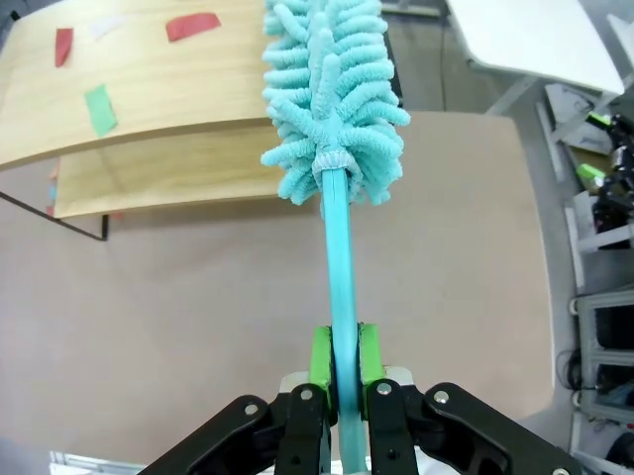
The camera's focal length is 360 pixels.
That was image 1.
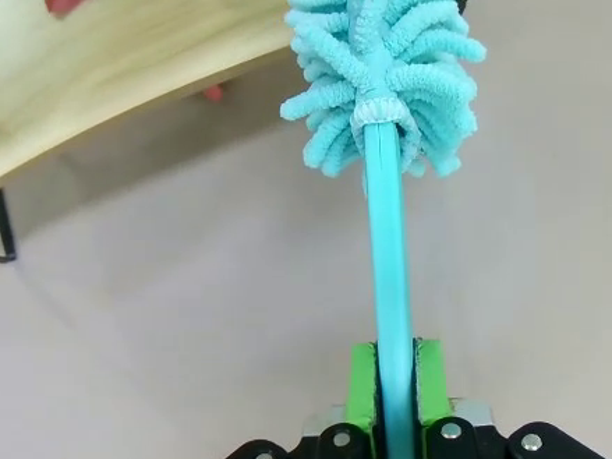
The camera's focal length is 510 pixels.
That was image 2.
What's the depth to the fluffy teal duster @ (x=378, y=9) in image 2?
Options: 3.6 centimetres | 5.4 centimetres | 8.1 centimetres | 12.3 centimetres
12.3 centimetres
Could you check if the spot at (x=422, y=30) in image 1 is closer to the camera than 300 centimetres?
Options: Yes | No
Yes
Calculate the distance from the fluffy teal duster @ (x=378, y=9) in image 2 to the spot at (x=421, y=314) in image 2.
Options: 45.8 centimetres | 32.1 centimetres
32.1 centimetres
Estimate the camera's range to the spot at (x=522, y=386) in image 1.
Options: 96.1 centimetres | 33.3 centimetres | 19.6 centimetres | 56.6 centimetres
56.6 centimetres
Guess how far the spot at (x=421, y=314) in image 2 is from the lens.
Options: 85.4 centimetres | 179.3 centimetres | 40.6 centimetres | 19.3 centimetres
40.6 centimetres
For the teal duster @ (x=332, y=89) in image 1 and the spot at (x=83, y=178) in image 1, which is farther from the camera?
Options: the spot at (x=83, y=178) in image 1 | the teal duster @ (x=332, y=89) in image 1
the spot at (x=83, y=178) in image 1
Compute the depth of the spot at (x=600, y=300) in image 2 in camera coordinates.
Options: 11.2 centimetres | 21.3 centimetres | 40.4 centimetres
40.4 centimetres
